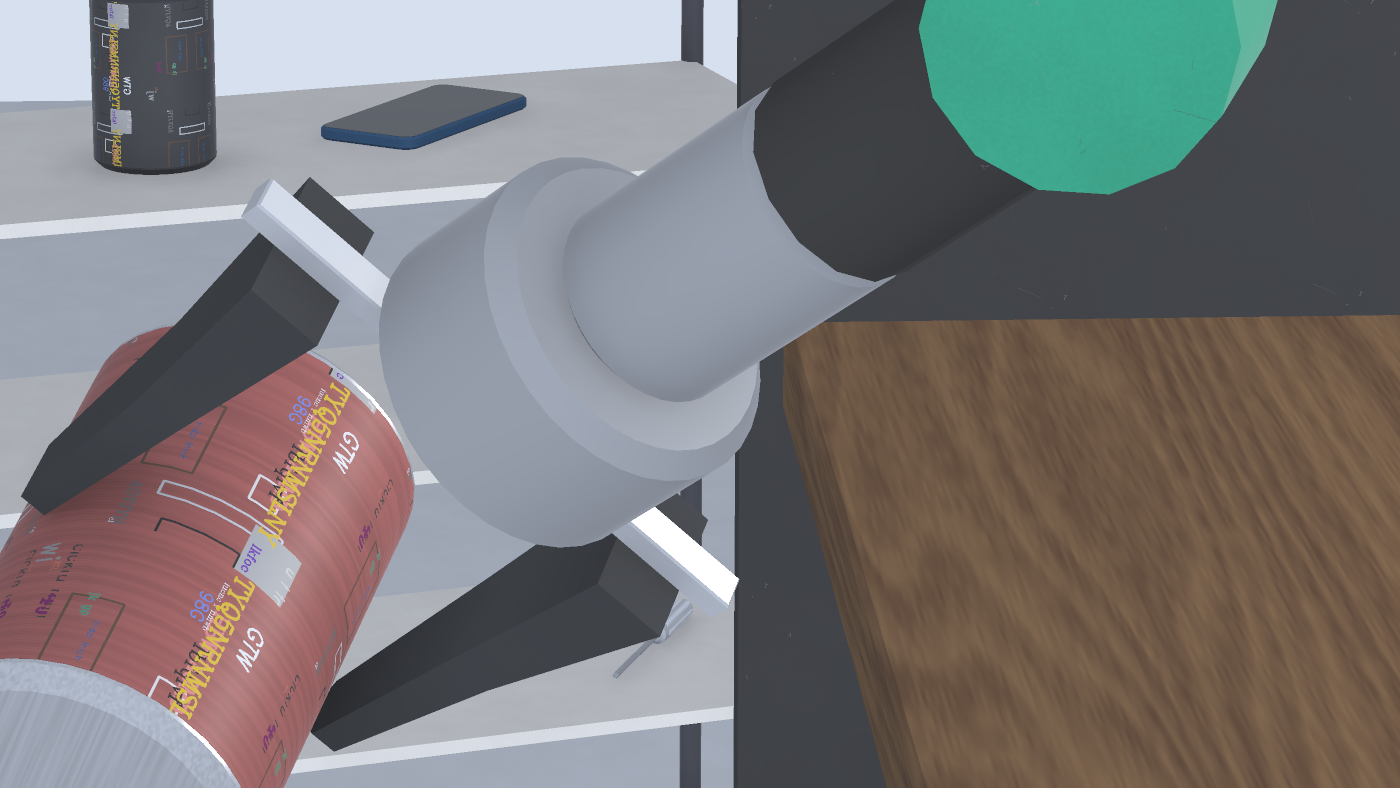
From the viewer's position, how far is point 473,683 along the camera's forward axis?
3.449ft

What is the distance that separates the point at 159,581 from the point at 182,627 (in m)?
0.01

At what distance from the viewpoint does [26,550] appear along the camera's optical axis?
1.06 meters

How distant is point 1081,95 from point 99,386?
30.0 centimetres

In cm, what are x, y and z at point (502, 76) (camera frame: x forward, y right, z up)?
(336.7, -12.8, 20.7)

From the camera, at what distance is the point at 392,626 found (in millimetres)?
3376

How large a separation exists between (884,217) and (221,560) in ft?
0.64

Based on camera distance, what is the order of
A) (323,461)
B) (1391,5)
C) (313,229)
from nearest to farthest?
1. (313,229)
2. (323,461)
3. (1391,5)

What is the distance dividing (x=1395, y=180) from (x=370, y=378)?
166.1cm

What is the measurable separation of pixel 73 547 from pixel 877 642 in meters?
0.34

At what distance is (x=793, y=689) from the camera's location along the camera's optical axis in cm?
174.4

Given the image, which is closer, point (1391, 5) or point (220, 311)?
point (220, 311)

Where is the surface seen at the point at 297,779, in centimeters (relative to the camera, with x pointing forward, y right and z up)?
(362.7, -28.2, -27.0)

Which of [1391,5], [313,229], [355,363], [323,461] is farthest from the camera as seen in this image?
[355,363]

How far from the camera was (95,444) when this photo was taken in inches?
40.82

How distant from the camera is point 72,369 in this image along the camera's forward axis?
4660mm

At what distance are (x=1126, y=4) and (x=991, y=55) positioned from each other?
0.03 meters

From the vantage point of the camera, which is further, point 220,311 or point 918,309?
point 918,309

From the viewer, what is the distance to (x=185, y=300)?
4.90 metres

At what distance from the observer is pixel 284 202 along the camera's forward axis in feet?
3.25

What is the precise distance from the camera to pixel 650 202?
0.95 meters

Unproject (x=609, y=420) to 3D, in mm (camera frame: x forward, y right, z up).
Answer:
(962, -17, -5)

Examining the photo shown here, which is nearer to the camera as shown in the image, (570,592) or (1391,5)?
(570,592)
